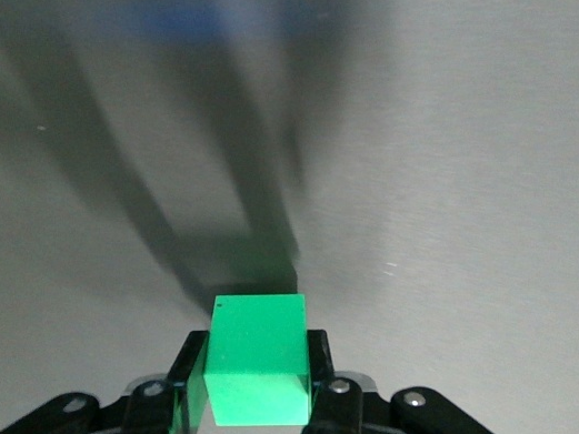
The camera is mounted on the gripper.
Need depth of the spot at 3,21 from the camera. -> Approximately 4.2 inches.
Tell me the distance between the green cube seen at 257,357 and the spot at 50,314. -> Approximately 3.8 inches.
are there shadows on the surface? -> yes, dark ones
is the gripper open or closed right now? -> it's closed around the block between its fingers.
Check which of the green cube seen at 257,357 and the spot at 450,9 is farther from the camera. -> The green cube seen at 257,357.
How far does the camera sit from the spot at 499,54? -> Approximately 4.5 inches.
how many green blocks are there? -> there's just one green block.
